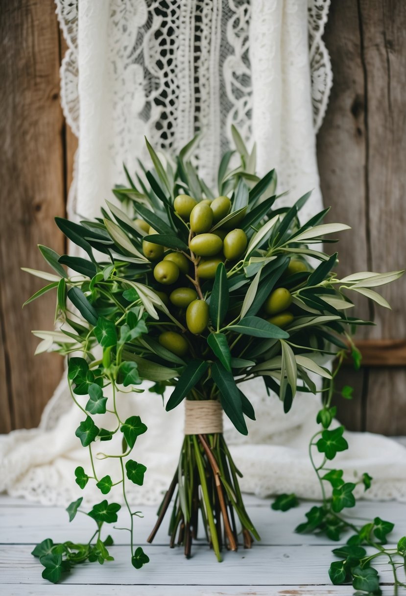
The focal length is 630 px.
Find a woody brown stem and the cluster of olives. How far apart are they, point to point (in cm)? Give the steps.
Woody brown stem: pixel (220, 493), depth ≈ 52.9 cm
Cluster of olives: pixel (205, 264), depth ≈ 51.4 cm
Difference in the image plane ≈ 19.2 cm
Depth difference = 52.9 - 51.4 = 1.5 cm
Straight-line distance = √(difference in the image plane² + depth difference²) = √(19.2² + 1.5²) = 19.3 cm
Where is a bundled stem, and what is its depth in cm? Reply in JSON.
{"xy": [206, 497], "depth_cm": 53.2}
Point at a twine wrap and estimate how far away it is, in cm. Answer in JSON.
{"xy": [203, 417], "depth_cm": 54.1}
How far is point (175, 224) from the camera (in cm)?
53.2
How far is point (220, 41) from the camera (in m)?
0.694
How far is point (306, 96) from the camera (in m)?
0.679
